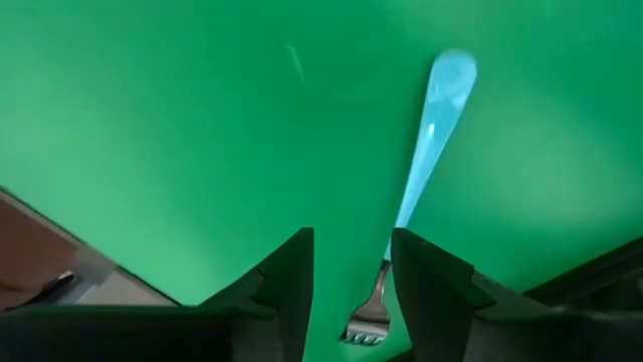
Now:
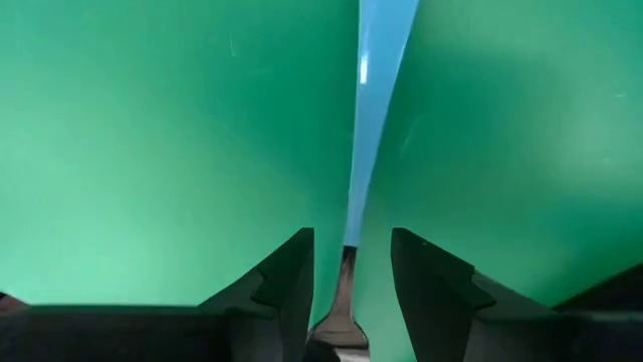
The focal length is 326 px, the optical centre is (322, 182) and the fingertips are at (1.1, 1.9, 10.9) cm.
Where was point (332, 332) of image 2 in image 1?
[367, 310]
